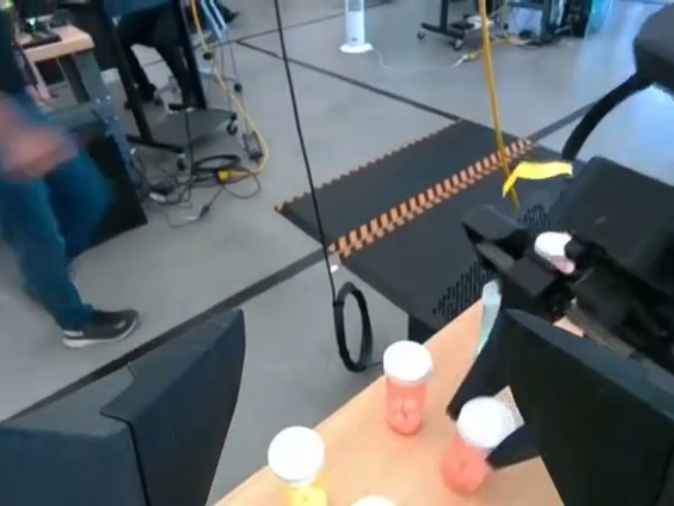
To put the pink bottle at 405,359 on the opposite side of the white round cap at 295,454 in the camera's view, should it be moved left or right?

left

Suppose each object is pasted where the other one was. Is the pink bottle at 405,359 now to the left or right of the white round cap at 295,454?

left

